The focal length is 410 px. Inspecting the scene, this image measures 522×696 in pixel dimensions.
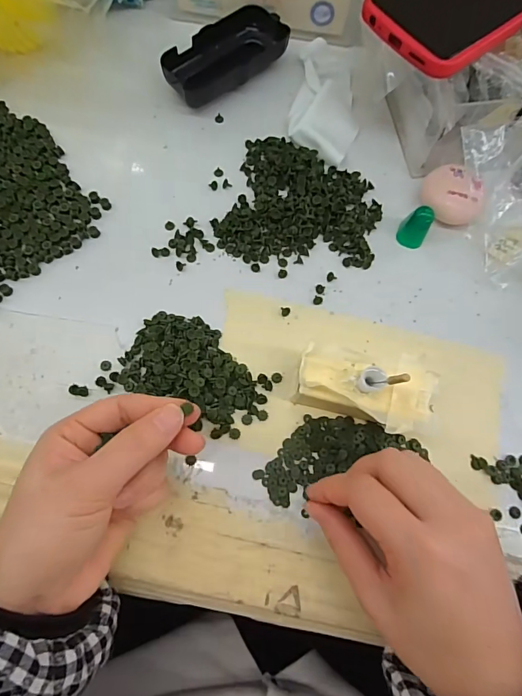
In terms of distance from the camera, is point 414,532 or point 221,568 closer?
point 414,532

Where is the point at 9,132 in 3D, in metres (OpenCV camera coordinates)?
(-0.202, -0.172, 0.323)

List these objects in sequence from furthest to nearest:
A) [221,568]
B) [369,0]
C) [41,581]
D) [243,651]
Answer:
[243,651], [369,0], [221,568], [41,581]

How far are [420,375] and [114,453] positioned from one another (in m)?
0.182

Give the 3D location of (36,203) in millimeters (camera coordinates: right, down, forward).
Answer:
(-170, -109, 305)

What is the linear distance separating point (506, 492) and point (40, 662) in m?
0.274

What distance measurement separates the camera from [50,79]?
13.65 inches

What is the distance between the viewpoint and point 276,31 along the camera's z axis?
0.352 m

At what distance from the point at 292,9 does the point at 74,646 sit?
47.7 cm

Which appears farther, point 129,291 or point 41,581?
point 129,291

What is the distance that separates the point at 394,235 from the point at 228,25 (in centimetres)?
23.3

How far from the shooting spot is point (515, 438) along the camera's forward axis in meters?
0.284

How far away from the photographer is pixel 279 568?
0.250 metres

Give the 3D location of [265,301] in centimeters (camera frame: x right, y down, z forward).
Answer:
(0.3, -3.4, 30.2)

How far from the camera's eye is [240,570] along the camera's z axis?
247 mm

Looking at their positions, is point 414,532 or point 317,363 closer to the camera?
point 414,532

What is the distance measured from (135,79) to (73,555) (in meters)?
0.373

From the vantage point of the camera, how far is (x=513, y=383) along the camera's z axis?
296mm

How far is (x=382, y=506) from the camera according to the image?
20.5 cm

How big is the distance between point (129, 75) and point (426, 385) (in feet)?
1.164

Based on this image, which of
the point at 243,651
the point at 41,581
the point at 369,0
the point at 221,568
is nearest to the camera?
the point at 41,581

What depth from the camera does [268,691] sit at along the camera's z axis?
0.973 ft

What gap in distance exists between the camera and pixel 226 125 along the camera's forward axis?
34.6cm
